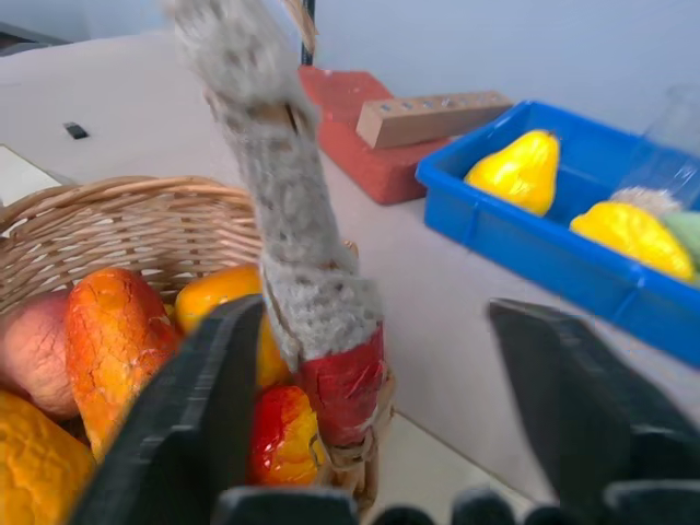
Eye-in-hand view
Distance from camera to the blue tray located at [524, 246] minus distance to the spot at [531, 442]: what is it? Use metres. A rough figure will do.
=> approx. 0.25m
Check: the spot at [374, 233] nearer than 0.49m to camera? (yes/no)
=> yes
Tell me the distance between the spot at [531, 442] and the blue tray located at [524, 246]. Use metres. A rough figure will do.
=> approx. 0.28m
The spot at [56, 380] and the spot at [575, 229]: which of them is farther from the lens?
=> the spot at [575, 229]
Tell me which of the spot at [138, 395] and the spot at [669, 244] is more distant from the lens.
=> the spot at [669, 244]
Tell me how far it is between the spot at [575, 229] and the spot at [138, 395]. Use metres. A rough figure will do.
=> approx. 0.37m
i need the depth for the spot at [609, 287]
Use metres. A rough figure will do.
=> approx. 0.31m
